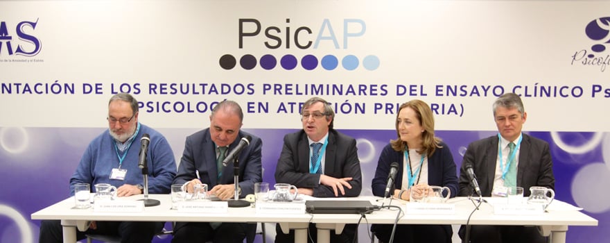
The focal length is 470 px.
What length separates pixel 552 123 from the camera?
4.23 meters

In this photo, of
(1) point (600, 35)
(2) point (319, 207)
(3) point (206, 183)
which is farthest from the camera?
(1) point (600, 35)

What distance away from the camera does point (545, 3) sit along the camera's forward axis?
416 centimetres

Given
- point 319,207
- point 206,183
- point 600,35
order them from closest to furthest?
point 319,207
point 206,183
point 600,35

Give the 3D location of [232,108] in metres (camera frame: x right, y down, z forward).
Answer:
(-0.51, -0.09, 3.29)

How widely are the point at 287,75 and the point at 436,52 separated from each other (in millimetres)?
1345

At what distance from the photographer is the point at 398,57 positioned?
4.21m

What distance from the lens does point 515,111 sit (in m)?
3.30

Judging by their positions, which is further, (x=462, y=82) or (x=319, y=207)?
(x=462, y=82)

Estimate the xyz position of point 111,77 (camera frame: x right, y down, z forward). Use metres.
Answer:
(-1.75, -0.40, 4.27)

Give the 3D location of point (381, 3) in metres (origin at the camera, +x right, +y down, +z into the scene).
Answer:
(0.68, -1.04, 4.20)

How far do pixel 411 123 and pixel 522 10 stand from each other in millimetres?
1811

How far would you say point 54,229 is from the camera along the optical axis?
3.13 m

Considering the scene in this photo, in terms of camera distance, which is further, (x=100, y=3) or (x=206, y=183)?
(x=100, y=3)

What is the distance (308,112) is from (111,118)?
55.6 inches

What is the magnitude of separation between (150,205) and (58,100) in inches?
84.1

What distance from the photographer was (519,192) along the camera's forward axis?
271 cm

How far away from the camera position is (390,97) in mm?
4246

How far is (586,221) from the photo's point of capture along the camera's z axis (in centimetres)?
246

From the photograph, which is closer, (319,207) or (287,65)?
(319,207)

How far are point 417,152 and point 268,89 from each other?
155 cm

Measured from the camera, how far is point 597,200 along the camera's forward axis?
4293 mm

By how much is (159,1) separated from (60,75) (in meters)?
1.12
